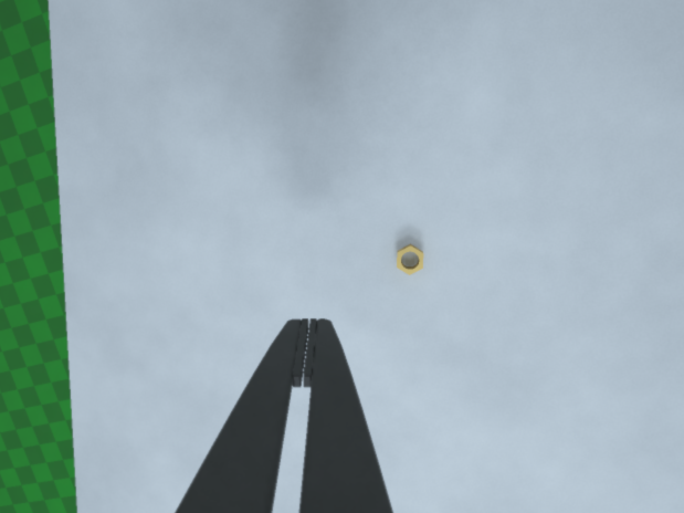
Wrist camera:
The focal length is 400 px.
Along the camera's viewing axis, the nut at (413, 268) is 7.8 inches out.
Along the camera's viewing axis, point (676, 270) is 7.3 inches out.
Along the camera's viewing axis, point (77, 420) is 10.0 inches out.
